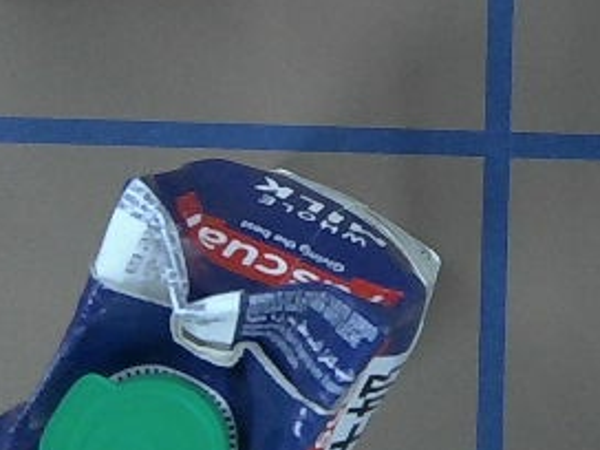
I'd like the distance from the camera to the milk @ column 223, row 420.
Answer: 21.1 centimetres.
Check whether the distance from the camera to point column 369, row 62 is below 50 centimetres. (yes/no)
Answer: Yes.
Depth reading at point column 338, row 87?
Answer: 39.5 centimetres.
